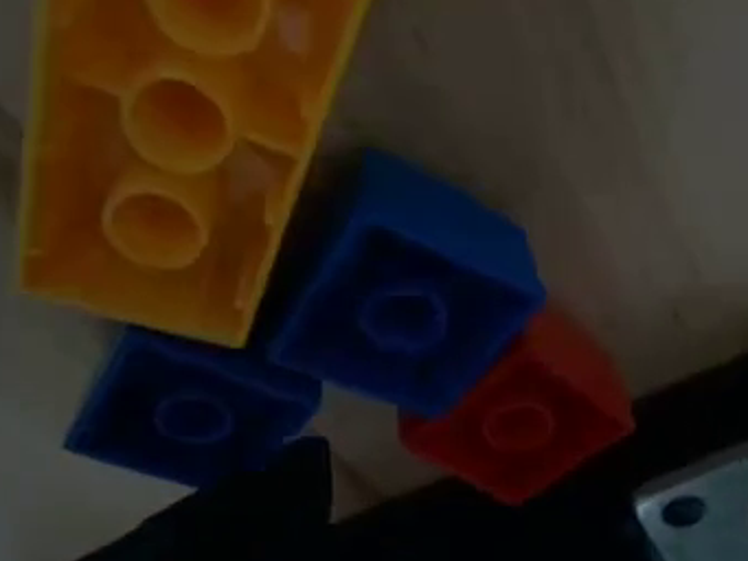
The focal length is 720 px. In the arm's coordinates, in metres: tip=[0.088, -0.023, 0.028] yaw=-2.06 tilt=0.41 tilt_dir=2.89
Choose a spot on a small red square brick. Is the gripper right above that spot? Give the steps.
Small red square brick: at (542, 415)
Spot straight below the gripper: (532, 373)
Gap right in the image ≈ 0.003 m
Gap up in the image ≈ -0.011 m
Image right, in the arm's axes = (cos(yaw), sin(yaw)) = (cos(-2.06), sin(-2.06)) = (-0.470, -0.883)
Image up, in the arm's axes = (-sin(yaw), cos(yaw)) = (0.883, -0.470)
Move = gap right · image right + gap up · image up = 0.003 · (-0.470, -0.883) + (-0.011) · (0.883, -0.470) = (-0.011, 0.003) m
New position = tip + move = (0.088, -0.023) + (-0.011, 0.003) = (0.077, -0.020) m
Distance to move = √((-0.011)² + 0.003²) = 0.011 m
Lined up (within 0.02 m)? 0.011 < 0.02, so yes
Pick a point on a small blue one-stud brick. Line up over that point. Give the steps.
Small blue one-stud brick: at (420, 294)
Spot straight below the gripper: (532, 373)
Gap right in the image ≈ -0.018 m
Gap up in the image ≈ 0.020 m
Image right, in the arm's axes = (cos(yaw), sin(yaw)) = (cos(-2.06), sin(-2.06)) = (-0.470, -0.883)
Image up, in the arm's axes = (-sin(yaw), cos(yaw)) = (0.883, -0.470)
Move = gap right · image right + gap up · image up = -0.018 · (-0.470, -0.883) + 0.020 · (0.883, -0.470) = (0.026, 0.006) m
New position = tip + move = (0.088, -0.023) + (0.026, 0.006) = (0.114, -0.017) m
Distance to move = √(0.026² + 0.006²) = 0.027 m
Already lined up (within 0.02 m)? 0.027 ≥ 0.02, so no
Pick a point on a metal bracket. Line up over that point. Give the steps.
Metal bracket: at (692, 505)
Spot straight below the gripper: (532, 373)
Gap right in the image ≈ 0.038 m
Gap up in the image ≈ -0.046 m
Image right, in the arm's axes = (cos(yaw), sin(yaw)) = (cos(-2.06), sin(-2.06)) = (-0.470, -0.883)
Image up, in the arm's axes = (-sin(yaw), cos(yaw)) = (0.883, -0.470)
Move = gap right · image right + gap up · image up = 0.038 · (-0.470, -0.883) + (-0.046) · (0.883, -0.470) = (-0.058, -0.012) m
New position = tip + move = (0.088, -0.023) + (-0.058, -0.012) = (0.030, -0.035) m
Distance to move = √((-0.058)² + (-0.012)²) = 0.059 m
Already lined up (within 0.02 m)? 0.059 ≥ 0.02, so no
